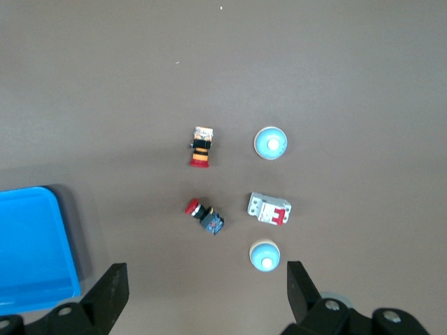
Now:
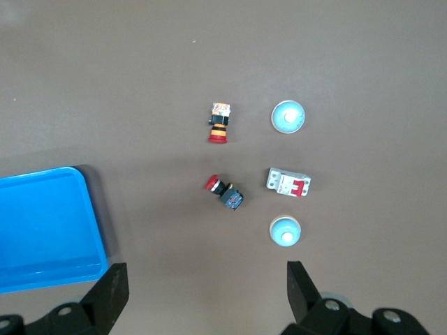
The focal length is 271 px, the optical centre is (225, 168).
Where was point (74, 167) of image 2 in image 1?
[45, 186]
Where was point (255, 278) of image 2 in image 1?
[233, 301]
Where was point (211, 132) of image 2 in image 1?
[192, 156]
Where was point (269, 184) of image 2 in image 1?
[251, 210]
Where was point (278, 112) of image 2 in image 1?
[261, 138]
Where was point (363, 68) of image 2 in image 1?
[345, 98]
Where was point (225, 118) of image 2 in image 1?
[208, 143]
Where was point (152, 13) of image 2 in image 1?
[134, 31]
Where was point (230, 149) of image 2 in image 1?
[211, 172]
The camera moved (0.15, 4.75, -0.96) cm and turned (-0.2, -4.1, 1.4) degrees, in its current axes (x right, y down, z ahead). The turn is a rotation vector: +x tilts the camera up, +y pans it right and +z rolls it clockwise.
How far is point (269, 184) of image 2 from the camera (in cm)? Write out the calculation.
Same point in image 1: (251, 210)
Lens distortion: small
Corrected for the turn = (251, 210) rotated by (0.2, 4.1, -1.4) degrees = (272, 209)
Parallax in y = 209 - 184 = 25 px
Pixels from centre = 209 - 168 = 41 px
Depth = (focal length × move down - pixels from centre × move ahead) / parallax = (271 × 4.75 - 41 × (-0.96)) / 25 = (1287.25 - (-39.36)) / 25 = 1326.61 / 25 = 53.1 cm
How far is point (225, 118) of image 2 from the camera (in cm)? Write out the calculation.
Same point in image 1: (208, 143)
Lens distortion: small
Corrected for the turn = (208, 143) rotated by (0.2, 4.1, -1.4) degrees = (227, 142)
Parallax in y = 142 - 118 = 24 px
Pixels from centre = 142 - 168 = -26 px
Depth = (focal length × move down - pixels from centre × move ahead) / parallax = (271 × 4.75 - (-26) × (-0.96)) / 24 = (1287.25 - 24.96) / 24 = 1262.29 / 24 = 52.6 cm
